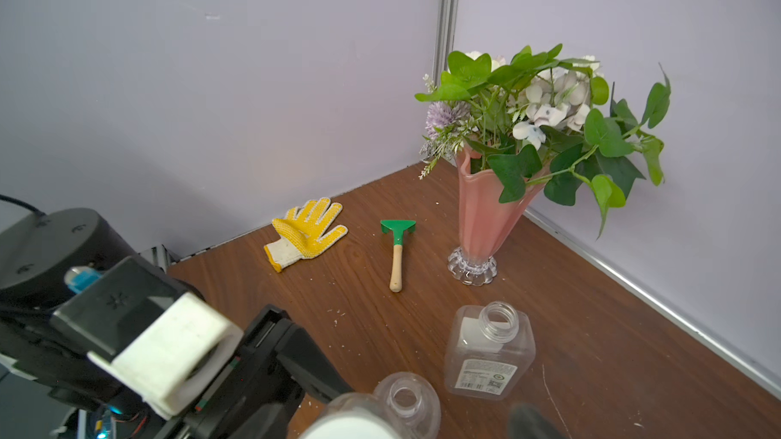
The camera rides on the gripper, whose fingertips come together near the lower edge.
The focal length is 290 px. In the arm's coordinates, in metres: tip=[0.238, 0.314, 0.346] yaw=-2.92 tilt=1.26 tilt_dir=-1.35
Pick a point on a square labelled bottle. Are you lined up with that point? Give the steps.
Square labelled bottle: pixel (489, 354)
Spot straight below the gripper: below the picture
Gap right in the picture ≈ 0.115 m
Gap up in the picture ≈ 0.128 m
Picture right, in the arm's axes = (cos(yaw), sin(yaw)) = (cos(-2.92), sin(-2.92)) = (-0.976, -0.220)
Picture up, in the arm's axes = (-sin(yaw), cos(yaw)) = (0.220, -0.976)
Move = gap right × picture right + gap up × picture up = 0.115 × (-0.976, -0.220) + 0.128 × (0.220, -0.976) = (-0.084, -0.150) m
New position = tip + move = (0.238, 0.314) + (-0.084, -0.150) = (0.154, 0.164) m
Distance to move = √((-0.084)² + (-0.150)²) = 0.172 m
Lined up (within 0.02 m)? 0.172 ≥ 0.02, so no
